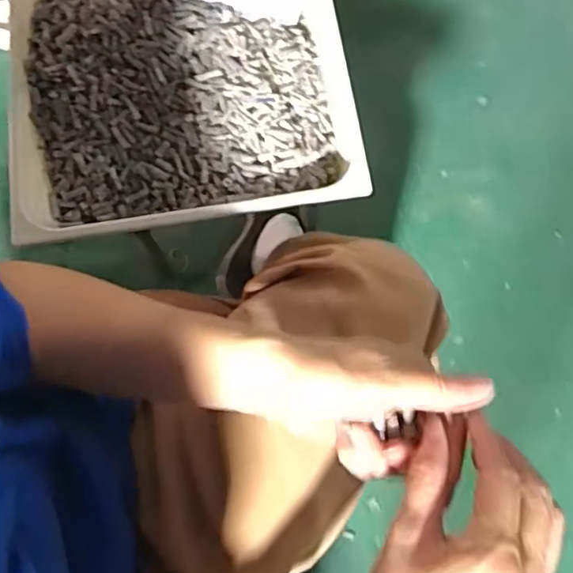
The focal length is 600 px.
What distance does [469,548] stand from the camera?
301 mm

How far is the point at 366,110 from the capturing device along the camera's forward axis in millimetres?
1052

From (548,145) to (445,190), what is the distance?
0.641 feet

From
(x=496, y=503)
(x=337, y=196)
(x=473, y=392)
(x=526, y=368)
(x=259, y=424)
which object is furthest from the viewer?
(x=526, y=368)

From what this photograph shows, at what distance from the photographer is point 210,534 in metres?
0.449

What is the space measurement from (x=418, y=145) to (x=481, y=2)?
0.314 m

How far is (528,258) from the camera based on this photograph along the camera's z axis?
0.985 metres

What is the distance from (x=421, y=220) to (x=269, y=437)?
685 millimetres

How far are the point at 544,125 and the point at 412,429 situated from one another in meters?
0.837

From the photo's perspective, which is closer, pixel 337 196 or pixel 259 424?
pixel 259 424

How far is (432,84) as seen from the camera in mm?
1028

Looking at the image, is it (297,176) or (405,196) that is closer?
(297,176)

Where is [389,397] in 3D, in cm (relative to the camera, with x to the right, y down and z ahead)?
(5.7, 5.6, 35.1)

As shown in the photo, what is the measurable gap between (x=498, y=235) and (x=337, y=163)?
0.570 meters

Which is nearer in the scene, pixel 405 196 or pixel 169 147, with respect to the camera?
pixel 169 147

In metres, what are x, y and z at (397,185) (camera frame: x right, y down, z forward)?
(0.195, -0.183, 1.034)

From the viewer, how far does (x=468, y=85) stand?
40.23 inches

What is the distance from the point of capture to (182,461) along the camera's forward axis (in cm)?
46.8

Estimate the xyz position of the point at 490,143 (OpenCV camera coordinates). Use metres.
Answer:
(0.356, -0.252, 1.007)

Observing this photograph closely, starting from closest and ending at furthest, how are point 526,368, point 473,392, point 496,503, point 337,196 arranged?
point 496,503 < point 473,392 < point 337,196 < point 526,368

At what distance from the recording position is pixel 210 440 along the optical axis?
0.485m

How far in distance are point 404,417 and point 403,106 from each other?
794mm

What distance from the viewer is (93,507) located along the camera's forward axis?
1.488 feet
